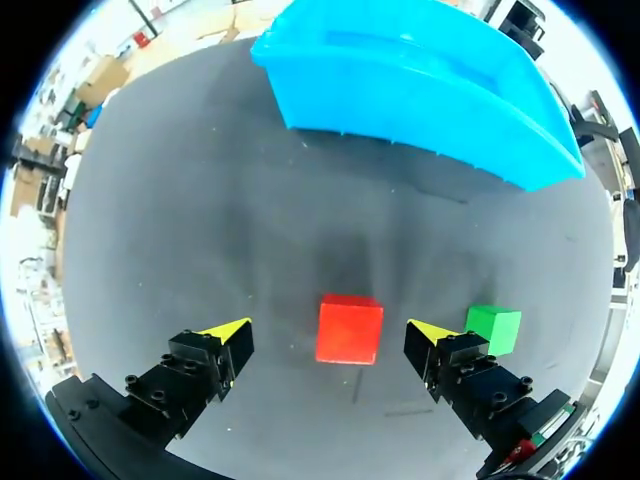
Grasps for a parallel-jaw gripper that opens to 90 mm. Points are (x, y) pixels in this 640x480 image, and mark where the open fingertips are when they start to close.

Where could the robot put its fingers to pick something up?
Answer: [[299, 319], [390, 322]]

